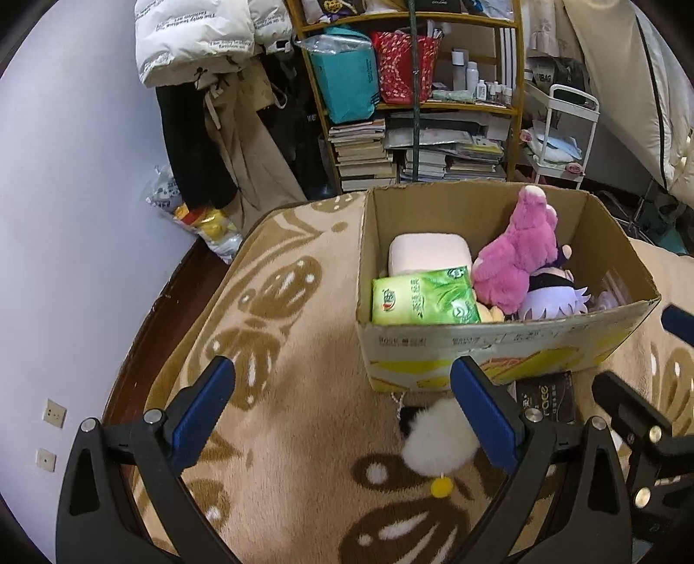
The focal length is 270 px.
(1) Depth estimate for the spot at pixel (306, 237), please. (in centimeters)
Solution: 37.8 centimeters.
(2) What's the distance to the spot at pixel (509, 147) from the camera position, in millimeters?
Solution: 746 millimeters.
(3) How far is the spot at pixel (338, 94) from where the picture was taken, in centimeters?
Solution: 66.8 centimeters.
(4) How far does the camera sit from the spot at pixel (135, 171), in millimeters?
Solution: 675 millimeters.
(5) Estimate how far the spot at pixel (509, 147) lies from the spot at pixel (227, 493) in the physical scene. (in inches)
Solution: 45.1 inches.
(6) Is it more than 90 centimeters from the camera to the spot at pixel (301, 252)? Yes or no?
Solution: No.
